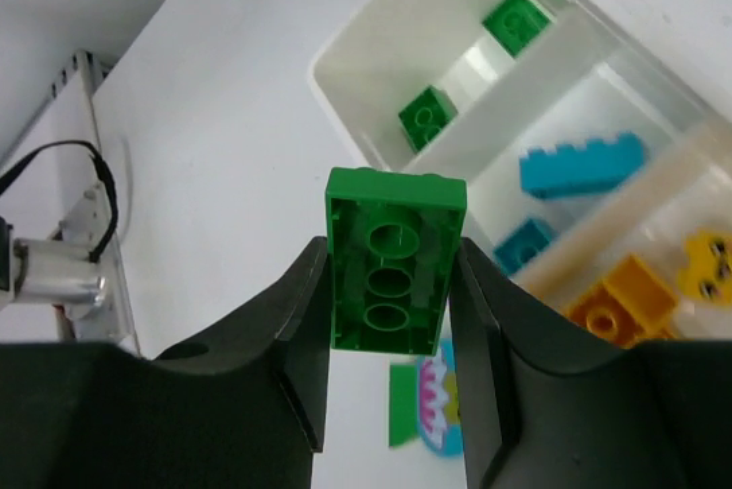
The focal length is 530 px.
If a cursor moved straight across the picture from left to right, would it pass the cyan-blue lego at (568,171) before the green brick at (429,111)? No.
To touch the cyan-blue lego at (568,171), would the camera have to travel farther than the green lego at (394,225) is from it? Yes.
Hooking the cyan-blue lego at (568,171) and towing it rightward across the picture would take it which way, toward the centre or away from the centre? Away from the centre.
Would the green brick at (429,111) need a longer hook than the green lego at (394,225) to pull it in to the camera? Yes.
